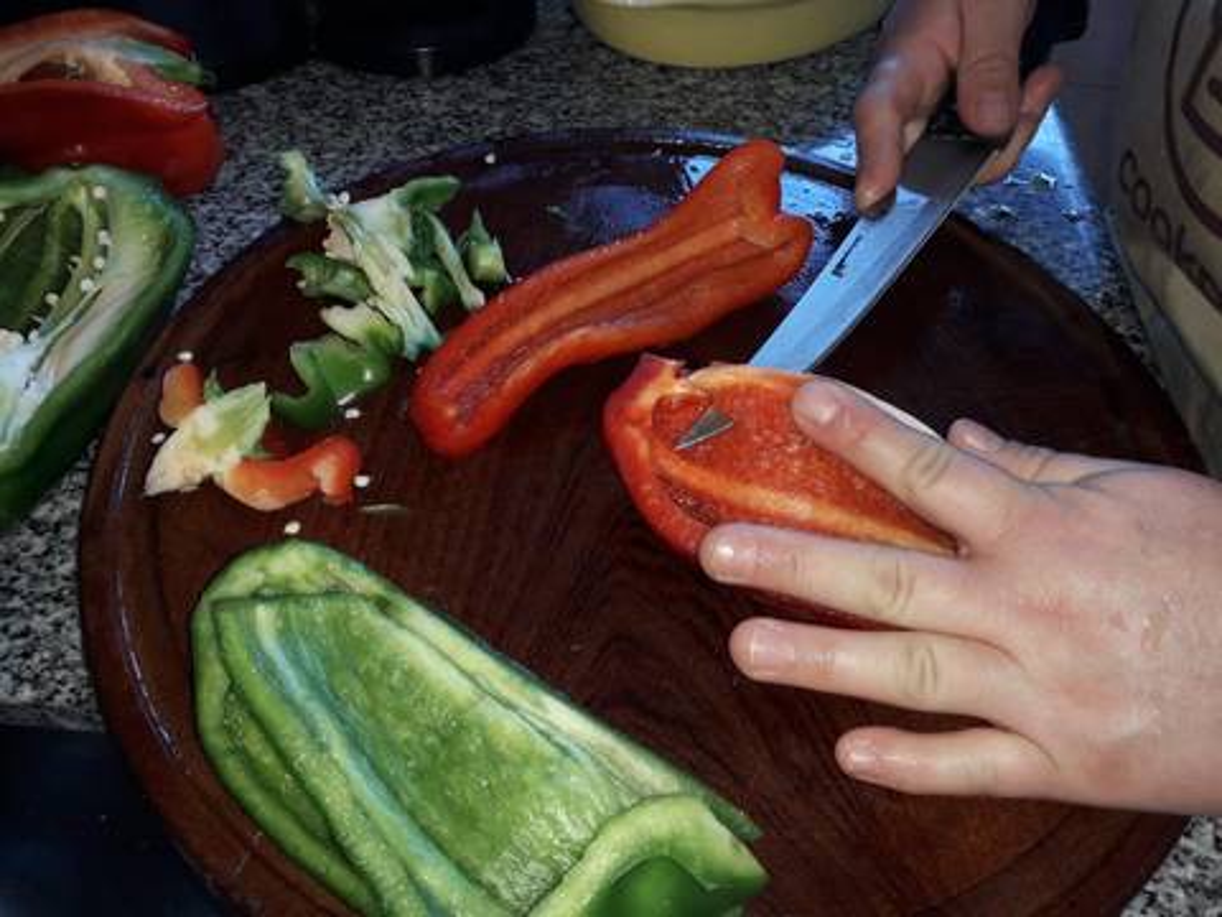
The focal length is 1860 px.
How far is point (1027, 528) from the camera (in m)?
0.42
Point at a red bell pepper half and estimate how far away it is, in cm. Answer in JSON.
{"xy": [614, 299], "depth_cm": 51.7}
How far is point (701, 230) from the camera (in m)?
0.53
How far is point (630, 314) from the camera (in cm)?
51.4
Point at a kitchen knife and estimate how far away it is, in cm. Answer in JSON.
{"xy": [866, 261], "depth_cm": 51.9}
